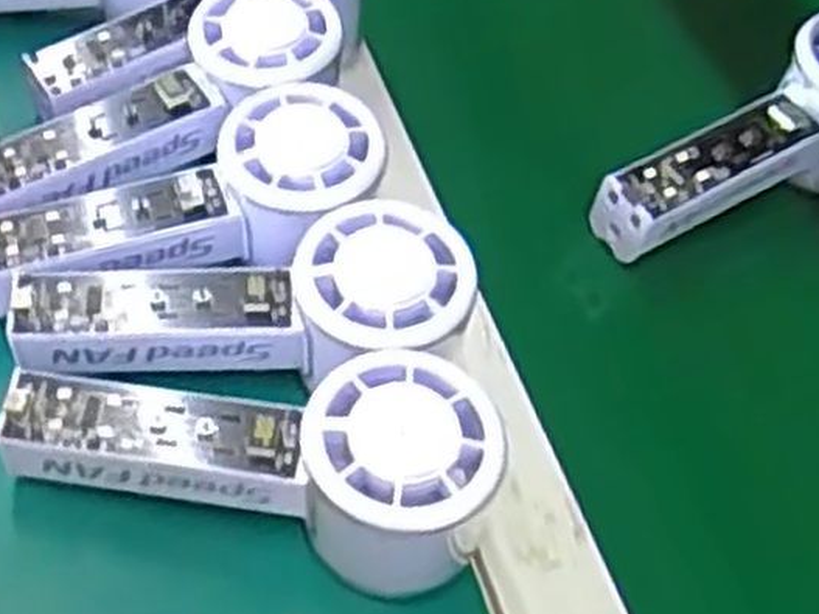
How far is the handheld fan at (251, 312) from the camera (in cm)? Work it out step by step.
Endpoints: (17, 366), (475, 264)
Physical span ≈ 15.7 cm
Span in the image = √((475 - 17)² + (366 - 264)²) = 469 px
Focal length ≈ 1180 px
Depth = focal length · physical span / span in the image = 1180 · 15.7 / 469 = 39.5 cm
